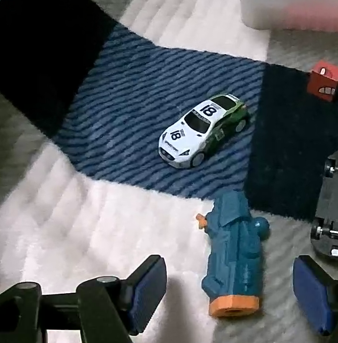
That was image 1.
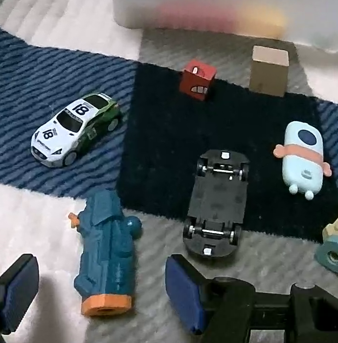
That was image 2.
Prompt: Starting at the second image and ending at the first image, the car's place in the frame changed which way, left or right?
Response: right

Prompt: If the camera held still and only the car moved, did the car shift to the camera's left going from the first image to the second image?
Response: yes

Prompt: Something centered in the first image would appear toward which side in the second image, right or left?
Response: left

